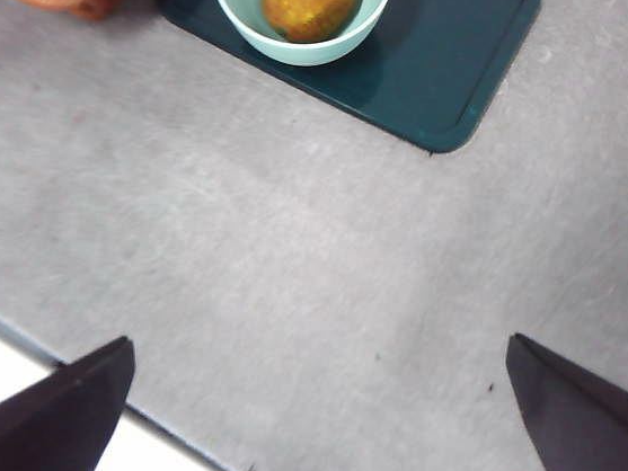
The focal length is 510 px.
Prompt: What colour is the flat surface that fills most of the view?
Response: It is a mottled grey.

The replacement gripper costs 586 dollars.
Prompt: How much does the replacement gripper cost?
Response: 586 dollars

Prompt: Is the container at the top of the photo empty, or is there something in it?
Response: It has a rounded object inside it.

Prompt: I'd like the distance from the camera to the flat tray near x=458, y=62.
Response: 37.9 centimetres.

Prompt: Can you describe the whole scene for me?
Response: A grey surface takes up most of the view, with a dark teal tray at the top holding a pale green bowl with a rounded, orange-brown item in it. Part of an orange-brown object shows in the top left corner, and two dark gripper fingers reach in from the lower left and right. A bright white area lies past the edge of the surface at the bottom left.

